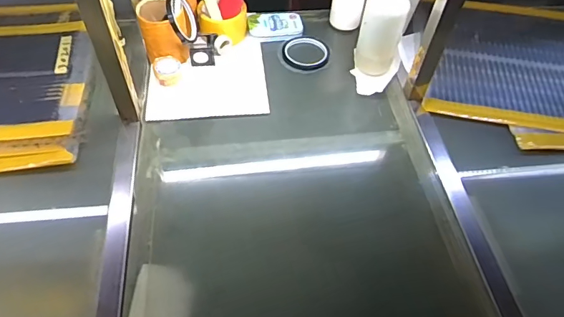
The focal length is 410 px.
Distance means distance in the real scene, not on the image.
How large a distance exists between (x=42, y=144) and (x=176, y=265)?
0.992 feet

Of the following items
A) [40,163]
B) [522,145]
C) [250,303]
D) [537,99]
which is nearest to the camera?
[250,303]

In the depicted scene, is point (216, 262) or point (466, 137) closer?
point (216, 262)

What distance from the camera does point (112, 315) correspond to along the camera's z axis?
0.51 m

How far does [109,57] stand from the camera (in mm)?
589

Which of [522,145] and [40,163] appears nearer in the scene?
[40,163]

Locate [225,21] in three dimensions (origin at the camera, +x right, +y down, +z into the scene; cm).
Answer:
(-11.0, -26.9, 80.9)

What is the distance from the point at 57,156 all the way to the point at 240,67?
0.36 metres

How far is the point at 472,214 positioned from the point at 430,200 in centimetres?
6.2

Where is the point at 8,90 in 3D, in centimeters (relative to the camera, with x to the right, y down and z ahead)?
(-48.5, -12.1, 72.7)

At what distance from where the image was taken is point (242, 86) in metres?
0.78

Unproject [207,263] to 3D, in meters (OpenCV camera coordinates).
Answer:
(-0.103, 0.145, 0.573)

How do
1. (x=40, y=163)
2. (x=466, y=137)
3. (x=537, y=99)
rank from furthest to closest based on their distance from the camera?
(x=466, y=137)
(x=537, y=99)
(x=40, y=163)

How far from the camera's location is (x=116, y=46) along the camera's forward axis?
0.58 metres

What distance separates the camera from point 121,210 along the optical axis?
1.982 ft

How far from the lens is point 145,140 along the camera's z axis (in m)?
0.69

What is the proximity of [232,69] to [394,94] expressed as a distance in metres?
0.31

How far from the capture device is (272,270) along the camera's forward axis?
0.57 m

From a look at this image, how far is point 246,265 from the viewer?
57.2cm

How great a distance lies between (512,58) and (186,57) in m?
0.68

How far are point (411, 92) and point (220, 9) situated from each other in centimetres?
41.7

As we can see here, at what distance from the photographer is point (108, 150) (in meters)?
0.68

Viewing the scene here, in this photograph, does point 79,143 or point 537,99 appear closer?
point 79,143
